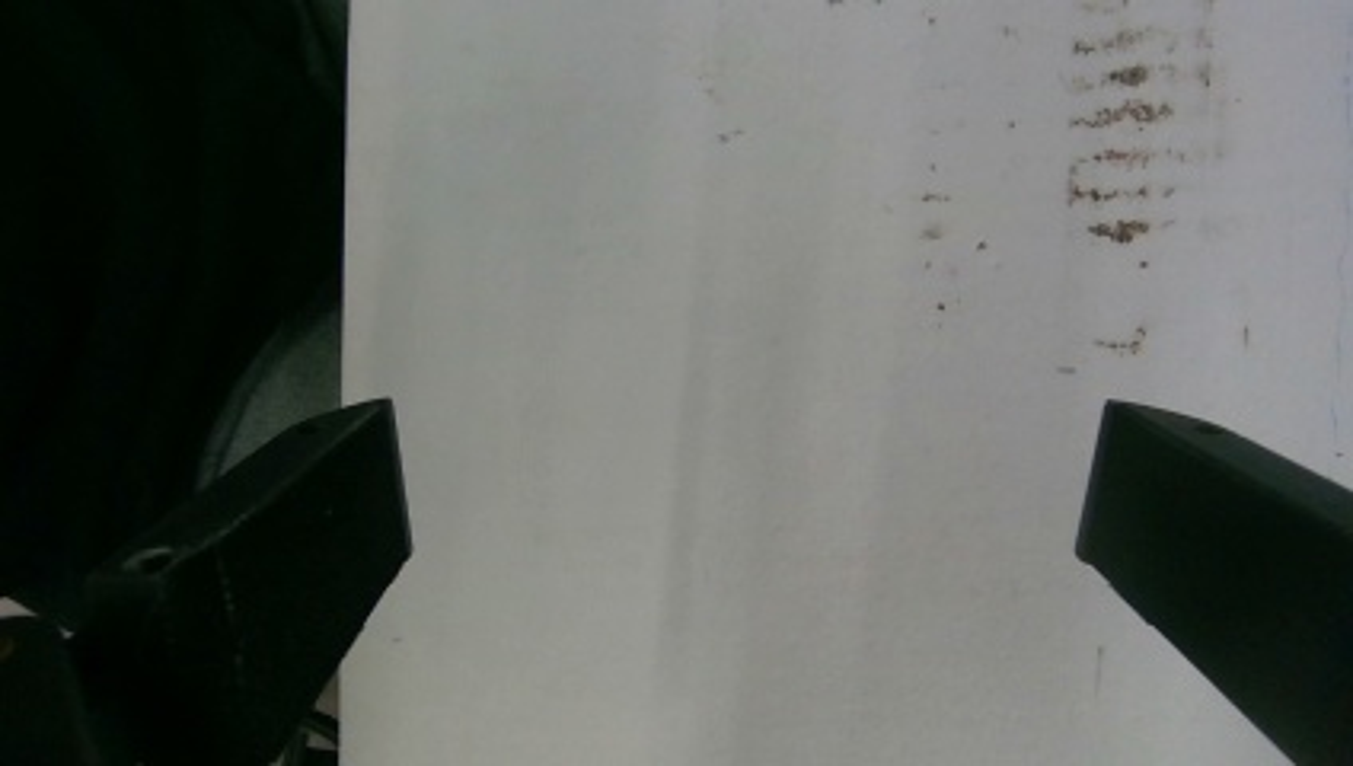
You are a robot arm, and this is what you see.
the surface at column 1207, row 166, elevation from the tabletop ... 0 millimetres
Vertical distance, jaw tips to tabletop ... 101 millimetres
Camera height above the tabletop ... 214 millimetres
